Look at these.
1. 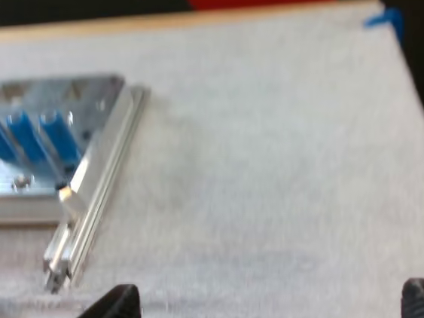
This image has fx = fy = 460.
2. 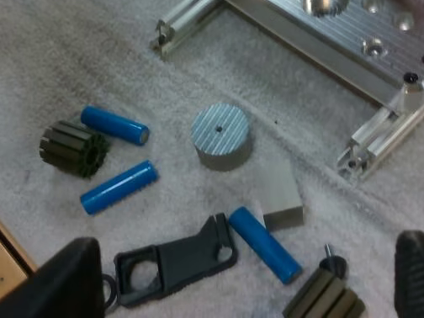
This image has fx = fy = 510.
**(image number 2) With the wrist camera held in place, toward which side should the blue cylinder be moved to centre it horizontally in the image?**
Left.

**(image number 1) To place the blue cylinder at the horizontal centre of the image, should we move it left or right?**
Right.

